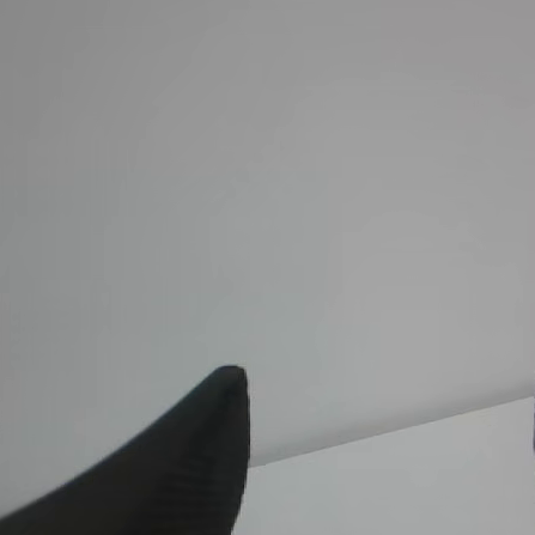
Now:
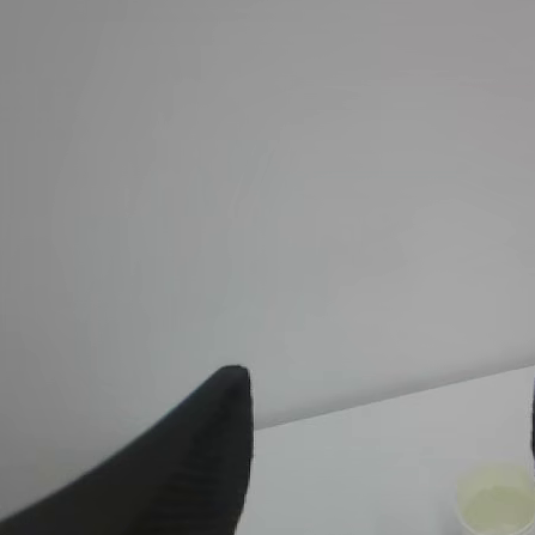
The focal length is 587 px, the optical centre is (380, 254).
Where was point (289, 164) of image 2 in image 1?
[180, 148]
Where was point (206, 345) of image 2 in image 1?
[68, 386]
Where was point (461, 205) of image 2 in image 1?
[405, 210]
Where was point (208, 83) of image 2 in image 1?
[66, 30]
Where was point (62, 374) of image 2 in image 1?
out of view
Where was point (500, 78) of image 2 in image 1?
[456, 51]
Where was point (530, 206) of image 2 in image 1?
[489, 215]
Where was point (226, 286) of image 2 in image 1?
[96, 308]
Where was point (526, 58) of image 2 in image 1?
[487, 26]
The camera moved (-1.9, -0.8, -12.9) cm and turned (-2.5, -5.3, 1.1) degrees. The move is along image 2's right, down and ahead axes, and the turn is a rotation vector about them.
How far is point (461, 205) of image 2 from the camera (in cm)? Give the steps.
In image 1: (405, 210)
Lens distortion: small
With the camera's turn undone = (405, 210) rotated by (2.5, 5.3, -1.1) degrees = (459, 183)
Shift in y = 183 - 205 = -22 px
Pixels from centre = 183 - 254 = -71 px
Depth = (focal length * move down - pixels from centre * move ahead) / shift = (587 * (-0.8) - (-71) * (-12.9)) / (-22) = (-469.6 - 915.9) / (-22) = -1385.5 / (-22) = 63.0 cm
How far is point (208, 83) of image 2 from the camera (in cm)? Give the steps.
In image 1: (66, 30)
Lens distortion: small
With the camera's turn undone = (66, 30) rotated by (2.5, 5.3, -1.1) degrees = (124, 16)
Shift in x = 124 - 208 = -84 px
Pixels from centre = 124 - 380 = -256 px
Depth = (focal length * move right - pixels from centre * move ahead) / shift = (587 * (-1.9) - (-256) * (-12.9)) / (-84) = (-1115.3 - 3302.4) / (-84) = -4417.7 / (-84) = 52.6 cm
